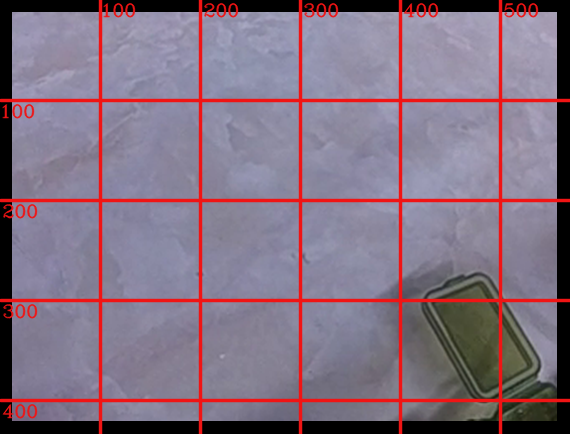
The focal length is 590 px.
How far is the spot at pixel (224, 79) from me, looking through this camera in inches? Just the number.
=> 9.7
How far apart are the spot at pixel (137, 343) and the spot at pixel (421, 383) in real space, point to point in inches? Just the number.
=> 3.6
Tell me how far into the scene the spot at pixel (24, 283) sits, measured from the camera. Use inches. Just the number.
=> 7.0
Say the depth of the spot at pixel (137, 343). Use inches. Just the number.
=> 6.9
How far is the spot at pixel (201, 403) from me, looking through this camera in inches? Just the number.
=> 6.7
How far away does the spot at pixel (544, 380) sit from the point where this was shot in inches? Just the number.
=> 7.6
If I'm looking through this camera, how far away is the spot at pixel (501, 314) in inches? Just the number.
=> 7.3
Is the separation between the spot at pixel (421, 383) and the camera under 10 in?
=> Yes
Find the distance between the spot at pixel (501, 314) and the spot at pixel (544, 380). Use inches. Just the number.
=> 1.4
